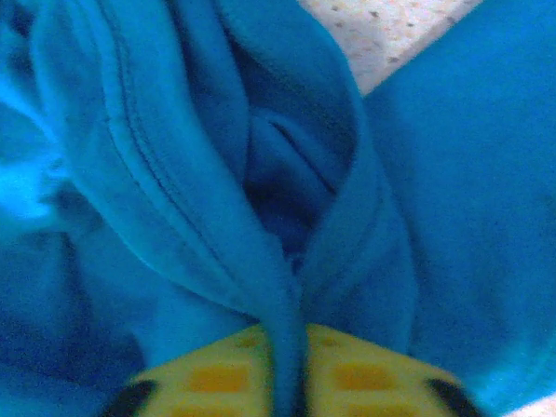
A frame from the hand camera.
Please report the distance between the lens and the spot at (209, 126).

Around 0.108 metres

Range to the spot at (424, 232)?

Around 0.105 metres

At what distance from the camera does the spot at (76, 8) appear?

Around 0.115 metres

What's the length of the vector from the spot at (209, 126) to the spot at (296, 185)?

Around 0.031 metres

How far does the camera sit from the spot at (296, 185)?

Around 0.108 metres

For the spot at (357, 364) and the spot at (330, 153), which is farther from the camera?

The spot at (330, 153)

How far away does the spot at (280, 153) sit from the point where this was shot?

Around 0.107 metres

